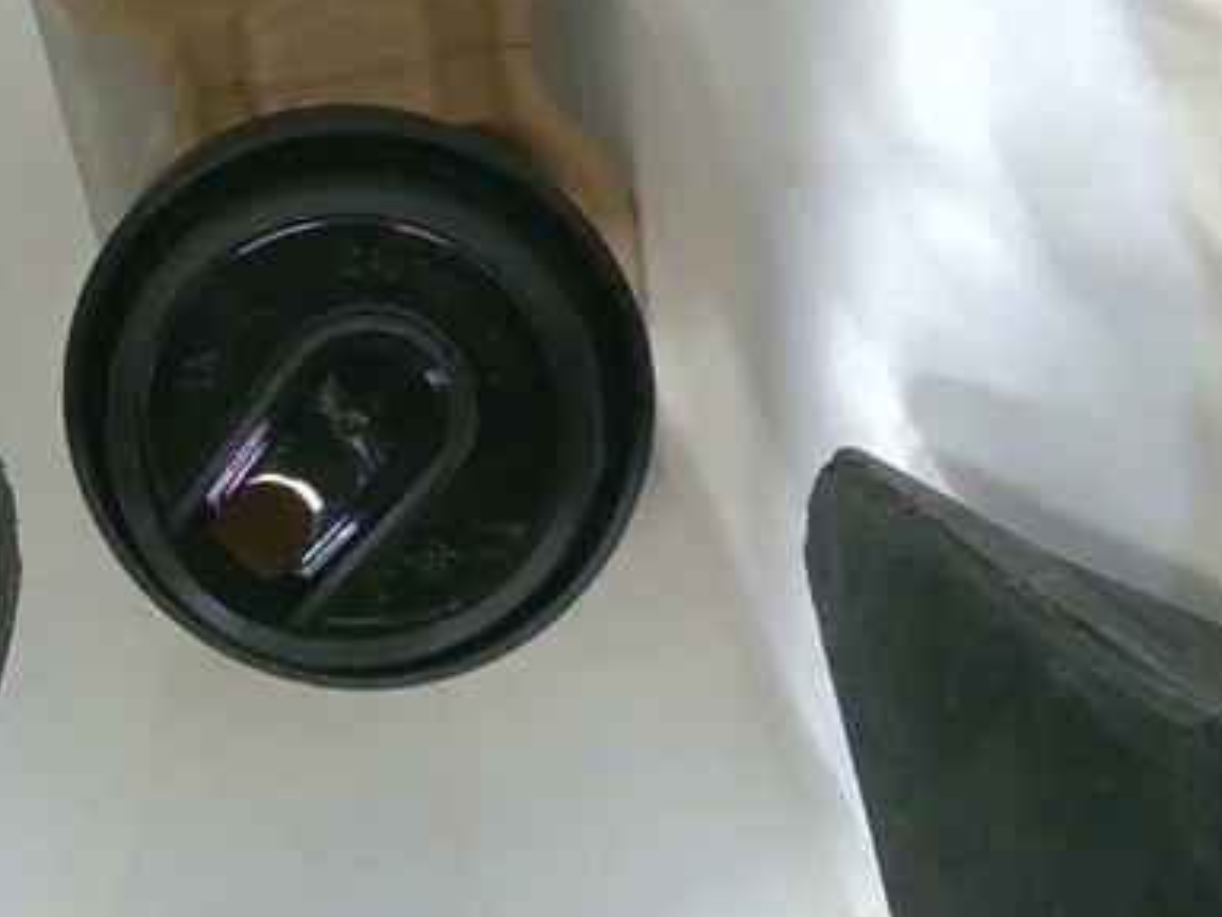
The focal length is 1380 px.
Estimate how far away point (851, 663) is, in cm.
13.3
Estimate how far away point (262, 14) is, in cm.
26.8
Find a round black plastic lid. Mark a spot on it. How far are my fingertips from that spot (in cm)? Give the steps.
Where the fingertips would meet: at (410, 475), depth ≈ 14.9 cm
Round black plastic lid: at (361, 386), depth ≈ 19.9 cm
Ahead = object depth − fingertip depth = 19.9 − 14.9 = 5.0 cm
Right of the fingertips ≈ -0.7 cm
Down from the fingertips ≈ -0.7 cm
Straight-line distance = √(ahead² + right² + down²) = √(5.0² + (-0.7)² + (-0.7)²) = 5.1 cm
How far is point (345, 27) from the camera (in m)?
0.270
